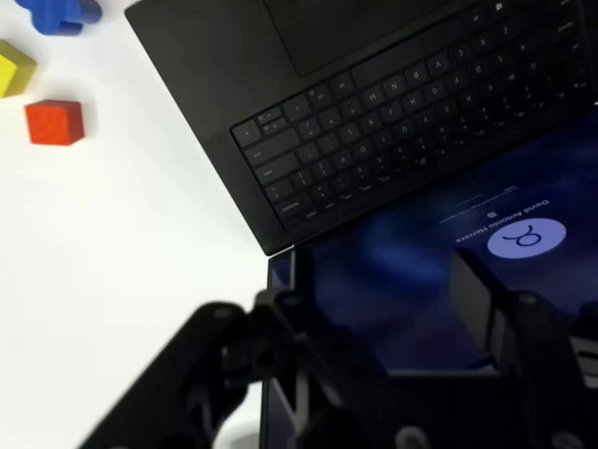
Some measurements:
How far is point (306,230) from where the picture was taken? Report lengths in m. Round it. 0.40
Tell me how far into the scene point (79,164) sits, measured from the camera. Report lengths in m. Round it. 0.36
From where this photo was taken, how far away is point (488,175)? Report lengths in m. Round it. 0.35
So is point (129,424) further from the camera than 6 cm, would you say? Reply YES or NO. YES
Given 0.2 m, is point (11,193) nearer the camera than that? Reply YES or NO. NO
